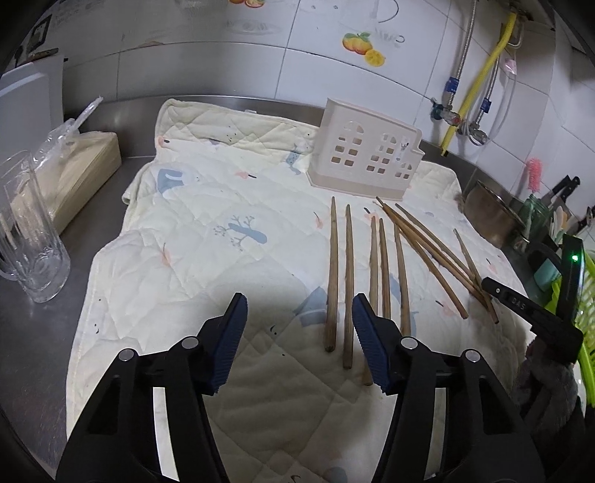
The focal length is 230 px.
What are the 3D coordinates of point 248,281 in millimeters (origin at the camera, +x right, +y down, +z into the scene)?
(-46, 37, 201)

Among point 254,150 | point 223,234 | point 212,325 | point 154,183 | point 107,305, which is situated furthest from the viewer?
point 254,150

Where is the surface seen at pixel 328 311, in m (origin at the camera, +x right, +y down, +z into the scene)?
(0.025, 0.063, 0.196)

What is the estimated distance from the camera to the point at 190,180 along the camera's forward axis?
0.960ft

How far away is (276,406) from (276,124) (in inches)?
15.66

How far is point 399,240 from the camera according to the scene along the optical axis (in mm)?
297

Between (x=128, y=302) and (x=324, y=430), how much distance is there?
0.18 metres

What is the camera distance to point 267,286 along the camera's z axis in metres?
0.20

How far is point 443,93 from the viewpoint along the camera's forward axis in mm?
396

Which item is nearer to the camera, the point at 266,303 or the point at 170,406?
the point at 170,406

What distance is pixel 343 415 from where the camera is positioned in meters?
0.13

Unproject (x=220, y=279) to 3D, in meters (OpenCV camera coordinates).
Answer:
(-0.071, 0.035, 0.194)

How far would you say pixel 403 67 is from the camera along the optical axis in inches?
13.84

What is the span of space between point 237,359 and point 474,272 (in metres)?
0.35

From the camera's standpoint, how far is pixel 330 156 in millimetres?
333

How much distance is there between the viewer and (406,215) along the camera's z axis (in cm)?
37.0

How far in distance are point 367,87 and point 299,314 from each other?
0.45 m

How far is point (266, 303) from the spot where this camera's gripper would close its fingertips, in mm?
66

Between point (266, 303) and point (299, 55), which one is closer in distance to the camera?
point (266, 303)

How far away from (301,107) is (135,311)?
0.40 meters

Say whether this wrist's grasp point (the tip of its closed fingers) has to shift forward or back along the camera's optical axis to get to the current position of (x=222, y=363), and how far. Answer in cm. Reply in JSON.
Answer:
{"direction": "back", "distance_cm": 5.8}

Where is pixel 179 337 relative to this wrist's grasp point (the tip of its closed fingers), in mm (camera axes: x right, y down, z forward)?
(-90, 37, 12)

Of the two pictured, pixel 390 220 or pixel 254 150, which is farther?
pixel 254 150

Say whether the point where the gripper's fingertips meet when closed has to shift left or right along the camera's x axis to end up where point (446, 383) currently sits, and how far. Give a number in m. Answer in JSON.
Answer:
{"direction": "right", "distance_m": 0.052}

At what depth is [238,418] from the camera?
111 millimetres

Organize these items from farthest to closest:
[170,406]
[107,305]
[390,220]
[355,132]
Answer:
[390,220]
[355,132]
[107,305]
[170,406]

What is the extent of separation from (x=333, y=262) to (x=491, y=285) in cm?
21.7
